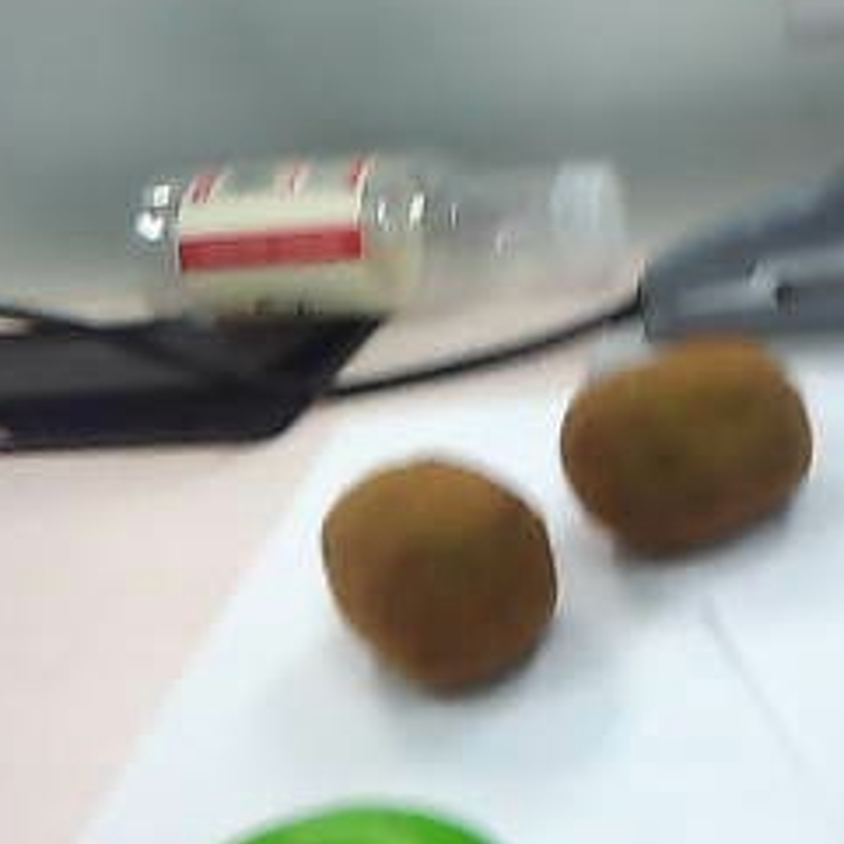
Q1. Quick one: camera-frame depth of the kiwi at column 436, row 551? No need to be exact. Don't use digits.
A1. Forty centimetres.

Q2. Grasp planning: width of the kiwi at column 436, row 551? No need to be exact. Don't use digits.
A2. Six centimetres.

